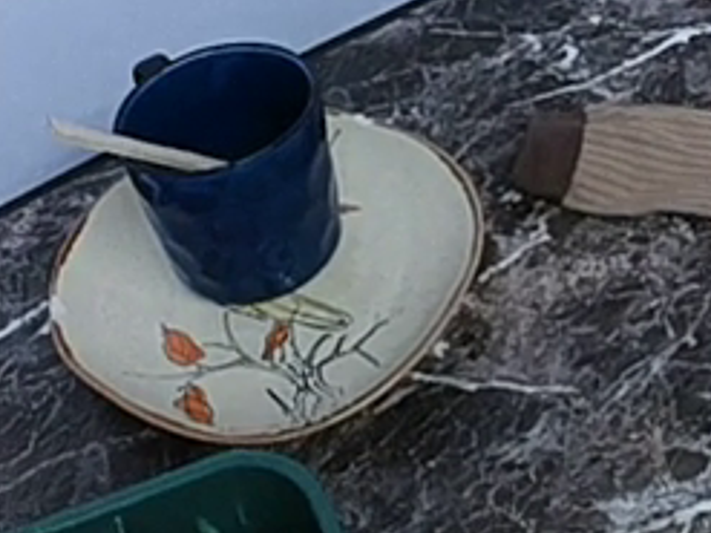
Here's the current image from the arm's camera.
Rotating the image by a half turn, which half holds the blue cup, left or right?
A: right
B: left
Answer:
A: right
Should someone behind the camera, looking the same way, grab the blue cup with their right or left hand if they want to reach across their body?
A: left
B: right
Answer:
B: right
